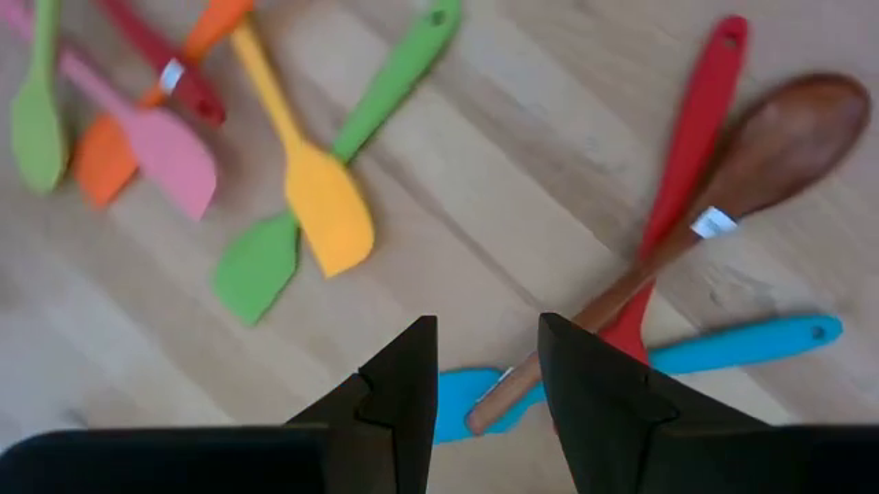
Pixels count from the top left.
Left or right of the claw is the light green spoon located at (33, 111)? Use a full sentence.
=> In this image, the light green spoon located at (33, 111) sits on the gripper's left.
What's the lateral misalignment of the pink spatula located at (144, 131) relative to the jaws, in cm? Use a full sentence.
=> Measured sideways from the fingers, the position of the pink spatula located at (144, 131) is 17.0 cm left.
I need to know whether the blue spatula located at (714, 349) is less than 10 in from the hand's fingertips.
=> Yep
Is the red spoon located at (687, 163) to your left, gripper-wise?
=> Nope
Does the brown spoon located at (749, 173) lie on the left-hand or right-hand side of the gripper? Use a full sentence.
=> The side of the gripper that the brown spoon located at (749, 173) is on is the right.
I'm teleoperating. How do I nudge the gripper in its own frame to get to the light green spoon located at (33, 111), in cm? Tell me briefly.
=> Move 24.4 cm left, 4.5 cm up and 16.6 cm forward.
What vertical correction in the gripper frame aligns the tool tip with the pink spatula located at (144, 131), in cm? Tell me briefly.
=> Move the gripper 3.6 cm up.
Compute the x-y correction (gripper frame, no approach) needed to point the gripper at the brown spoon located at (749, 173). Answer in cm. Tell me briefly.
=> It's 11.0 cm right and 2.5 cm up.
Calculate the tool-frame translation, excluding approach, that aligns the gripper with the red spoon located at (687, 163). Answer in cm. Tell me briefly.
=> Shift 9.3 cm right and 2.6 cm up.
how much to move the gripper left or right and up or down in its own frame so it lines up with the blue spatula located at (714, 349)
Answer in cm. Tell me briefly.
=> You'd move 11.3 cm right and 5.5 cm down.
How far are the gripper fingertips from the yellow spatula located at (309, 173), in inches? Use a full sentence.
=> The gap between the jaw tips and the yellow spatula located at (309, 173) is about 5.9 in.
